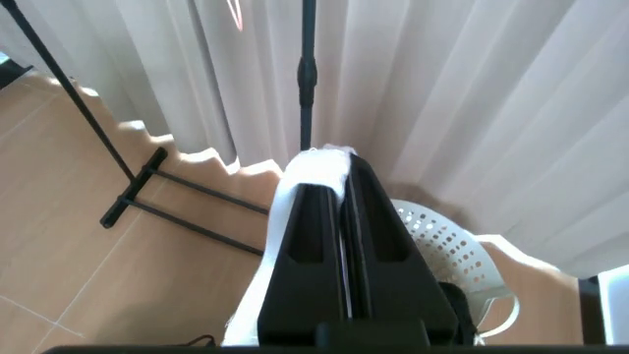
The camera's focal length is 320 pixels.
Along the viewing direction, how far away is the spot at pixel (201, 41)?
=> Approximately 906 millimetres
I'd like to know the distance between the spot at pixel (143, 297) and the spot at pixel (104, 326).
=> Approximately 141 millimetres
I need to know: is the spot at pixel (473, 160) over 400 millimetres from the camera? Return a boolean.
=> True
